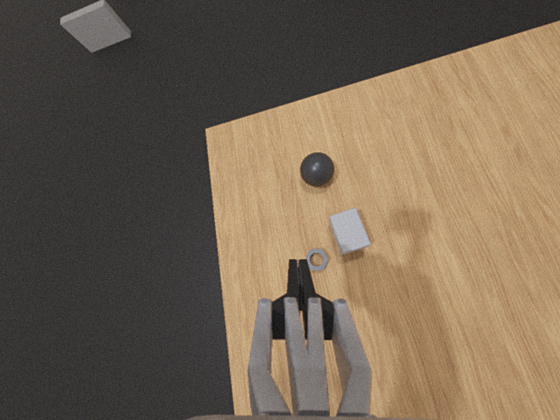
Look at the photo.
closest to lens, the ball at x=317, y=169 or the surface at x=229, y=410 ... ball at x=317, y=169
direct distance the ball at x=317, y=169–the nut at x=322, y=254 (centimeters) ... 13.1
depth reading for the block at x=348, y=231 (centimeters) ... 31.1
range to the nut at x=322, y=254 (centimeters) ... 35.2
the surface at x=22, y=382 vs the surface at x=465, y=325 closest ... surface at x=465, y=325
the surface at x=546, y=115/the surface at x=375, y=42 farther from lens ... surface at x=375, y=42
